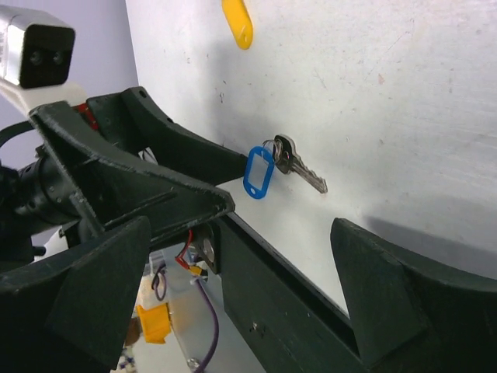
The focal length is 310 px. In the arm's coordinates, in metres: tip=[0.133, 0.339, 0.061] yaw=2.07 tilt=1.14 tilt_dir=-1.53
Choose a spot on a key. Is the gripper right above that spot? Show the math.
Key: pixel (287, 159)
Where the gripper would land: (334, 197)
Error right in the image: about -0.042 m
Error up in the image: about 0.008 m
Image right, in the arm's axes = (cos(yaw), sin(yaw)) = (cos(2.07), sin(2.07)) = (-0.479, 0.878)
Image up, in the arm's axes = (-sin(yaw), cos(yaw)) = (-0.878, -0.479)
Move = error right * image right + error up * image up = -0.042 * (-0.479, 0.878) + 0.008 * (-0.878, -0.479) = (0.013, -0.041) m
Goal = tip + move = (0.133, 0.339) + (0.013, -0.041) = (0.146, 0.298) m
Distance to move = sqrt(0.013^2 + (-0.041)^2) = 0.043 m
Lined up (within 0.02 m)? 0.043 >= 0.02, so no
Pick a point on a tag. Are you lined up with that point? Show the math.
Tag: pixel (259, 169)
Where the gripper would land: (334, 197)
Error right in the image: about -0.078 m
Error up in the image: about -0.012 m (as if seen from straight overhead; perspective puts the point's pixel above the landing spot)
Image right, in the arm's axes = (cos(yaw), sin(yaw)) = (cos(2.07), sin(2.07)) = (-0.479, 0.878)
Image up, in the arm's axes = (-sin(yaw), cos(yaw)) = (-0.878, -0.479)
Move = error right * image right + error up * image up = -0.078 * (-0.479, 0.878) + (-0.012) * (-0.878, -0.479) = (0.048, -0.063) m
Goal = tip + move = (0.133, 0.339) + (0.048, -0.063) = (0.181, 0.276) m
Distance to move = sqrt(0.048^2 + (-0.063)^2) = 0.079 m
Lined up (within 0.02 m)? 0.079 >= 0.02, so no
